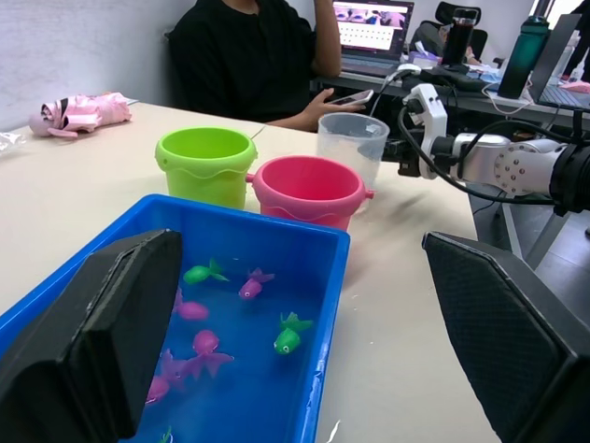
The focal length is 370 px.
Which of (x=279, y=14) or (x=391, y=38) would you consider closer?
(x=279, y=14)

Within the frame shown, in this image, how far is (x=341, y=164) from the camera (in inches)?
15.23

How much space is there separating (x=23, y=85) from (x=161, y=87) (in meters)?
0.351

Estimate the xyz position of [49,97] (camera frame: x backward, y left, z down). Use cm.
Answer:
(-68.6, 46.7, -23.5)

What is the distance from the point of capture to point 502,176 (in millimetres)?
385

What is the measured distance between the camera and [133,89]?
86.4 centimetres

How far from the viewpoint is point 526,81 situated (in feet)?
3.467

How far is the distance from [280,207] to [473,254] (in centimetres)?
26.2

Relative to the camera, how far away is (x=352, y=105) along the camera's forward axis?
33.22 inches

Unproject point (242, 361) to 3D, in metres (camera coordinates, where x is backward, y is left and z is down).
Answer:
(-0.257, 0.037, 0.098)

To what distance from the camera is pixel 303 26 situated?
105.8cm

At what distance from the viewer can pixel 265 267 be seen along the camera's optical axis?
32.9cm

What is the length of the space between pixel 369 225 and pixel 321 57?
83.8cm

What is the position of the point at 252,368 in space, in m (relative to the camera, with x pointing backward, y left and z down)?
(-0.253, 0.030, 0.102)

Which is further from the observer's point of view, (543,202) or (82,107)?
(82,107)

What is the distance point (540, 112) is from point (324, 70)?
0.638 metres

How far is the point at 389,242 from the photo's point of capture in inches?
16.39

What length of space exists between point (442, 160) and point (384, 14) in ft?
3.638

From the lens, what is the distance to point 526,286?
66 millimetres

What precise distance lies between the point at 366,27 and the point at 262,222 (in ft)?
4.181

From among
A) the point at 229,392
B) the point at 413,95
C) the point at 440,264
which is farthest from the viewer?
the point at 413,95

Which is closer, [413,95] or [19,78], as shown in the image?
[413,95]

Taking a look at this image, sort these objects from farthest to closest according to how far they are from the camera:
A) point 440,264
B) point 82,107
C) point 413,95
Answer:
point 82,107 → point 413,95 → point 440,264
